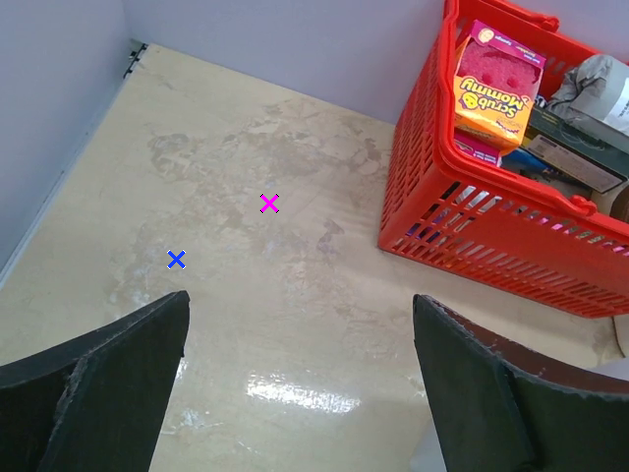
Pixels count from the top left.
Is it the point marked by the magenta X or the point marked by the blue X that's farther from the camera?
The point marked by the magenta X
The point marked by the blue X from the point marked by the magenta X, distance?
15.0 centimetres
